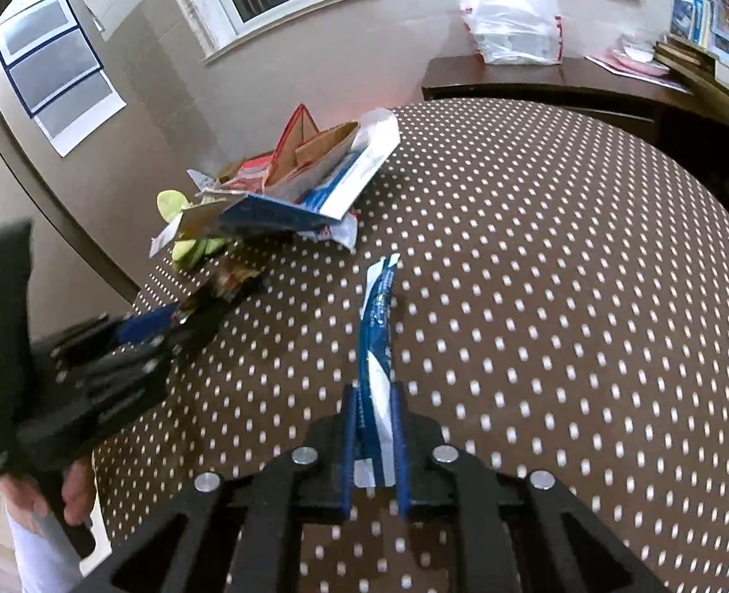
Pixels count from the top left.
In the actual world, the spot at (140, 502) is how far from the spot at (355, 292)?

18.8 cm

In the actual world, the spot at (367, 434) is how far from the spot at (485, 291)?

8.8 cm

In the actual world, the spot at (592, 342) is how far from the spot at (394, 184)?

17.6 cm

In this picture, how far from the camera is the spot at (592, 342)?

11.2 cm

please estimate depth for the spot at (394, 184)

22.9 cm

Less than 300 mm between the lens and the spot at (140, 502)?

Yes

